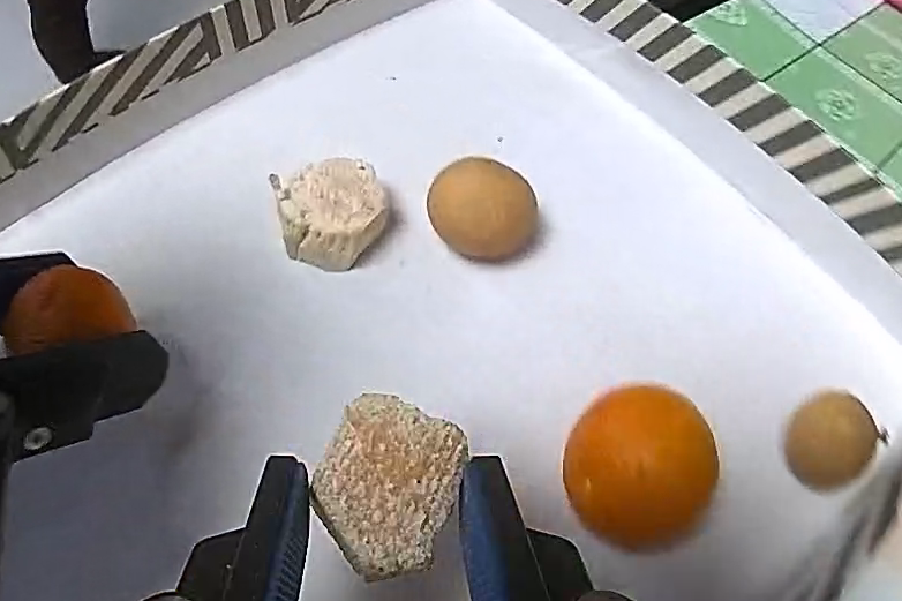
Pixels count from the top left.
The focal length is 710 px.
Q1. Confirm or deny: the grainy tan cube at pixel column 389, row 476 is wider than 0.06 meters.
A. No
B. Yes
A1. A

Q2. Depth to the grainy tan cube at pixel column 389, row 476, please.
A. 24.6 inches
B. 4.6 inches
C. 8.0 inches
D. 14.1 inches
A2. B

